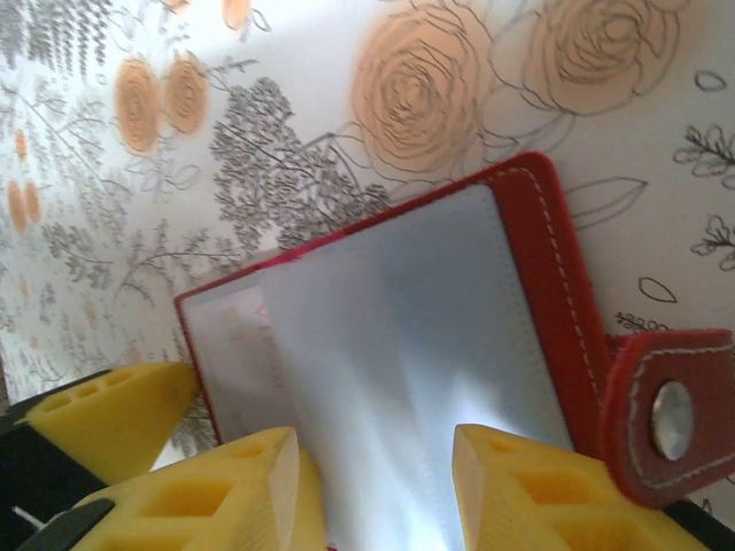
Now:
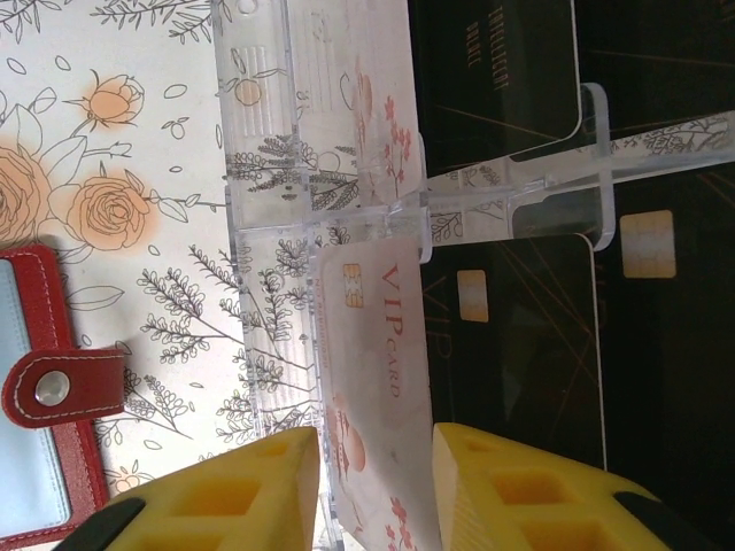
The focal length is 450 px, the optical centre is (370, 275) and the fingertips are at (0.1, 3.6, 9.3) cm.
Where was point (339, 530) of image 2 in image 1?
out of view
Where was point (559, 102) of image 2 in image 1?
out of view
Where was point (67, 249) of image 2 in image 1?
[529, 132]
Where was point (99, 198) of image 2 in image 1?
[575, 18]
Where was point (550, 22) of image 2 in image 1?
out of view
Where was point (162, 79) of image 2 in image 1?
out of view
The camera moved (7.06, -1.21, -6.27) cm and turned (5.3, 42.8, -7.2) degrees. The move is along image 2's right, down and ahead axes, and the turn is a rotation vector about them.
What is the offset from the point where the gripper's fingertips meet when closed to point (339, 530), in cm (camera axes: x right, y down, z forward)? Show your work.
Match in image 1: out of view, so can't triangulate
Estimated depth ≈ 16.0 cm
Right of the camera = (x - centre x) * depth / focal length = (339 - 370) * 16.0 / 450 = -1.1 cm
Down from the camera = (y - centre y) * depth / focal length = (530 - 275) * 16.0 / 450 = 9.1 cm
From the fingertips = (right, down, depth) - fingertips = (-1.1, 9.1, 16.0) - (0.1, 3.6, 9.3) = (-1.2, 5.5, 6.7) cm
If I closed now, would that point be between the fingertips? no
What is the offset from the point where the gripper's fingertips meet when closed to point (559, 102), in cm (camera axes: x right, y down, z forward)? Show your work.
Match in image 1: out of view, so can't triangulate
Estimated depth ≈ 7.6 cm
Right of the camera = (x - centre x) * depth / focal length = (559 - 370) * 7.6 / 450 = 3.2 cm
Down from the camera = (y - centre y) * depth / focal length = (102 - 275) * 7.6 / 450 = -2.9 cm
From the fingertips = (right, down, depth) - fingertips = (3.2, -2.9, 7.6) - (0.1, 3.6, 9.3) = (3.1, -6.5, -1.7) cm
If I closed now, would that point be between the fingertips? no
